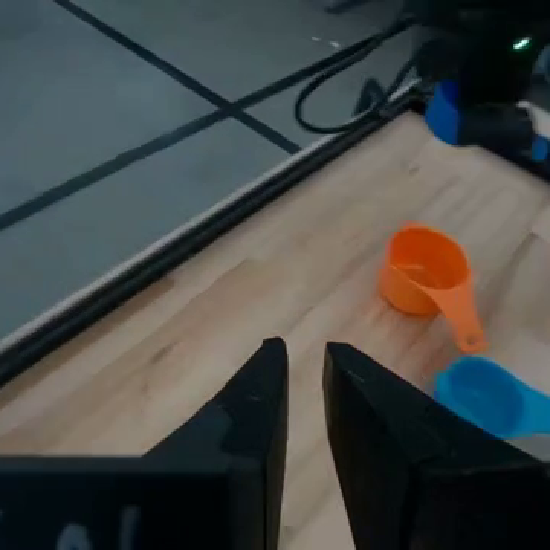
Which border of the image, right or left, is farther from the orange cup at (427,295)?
Left

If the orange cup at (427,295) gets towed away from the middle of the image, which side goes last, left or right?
Left

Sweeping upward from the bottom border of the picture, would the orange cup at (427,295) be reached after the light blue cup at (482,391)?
Yes

